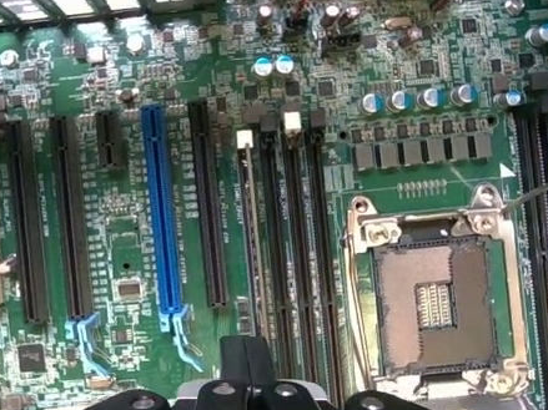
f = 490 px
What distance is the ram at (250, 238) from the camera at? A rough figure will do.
22 cm
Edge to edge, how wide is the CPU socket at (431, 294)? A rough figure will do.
8 cm
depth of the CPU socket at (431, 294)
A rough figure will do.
22 cm
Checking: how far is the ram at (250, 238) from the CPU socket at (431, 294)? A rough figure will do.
8 cm
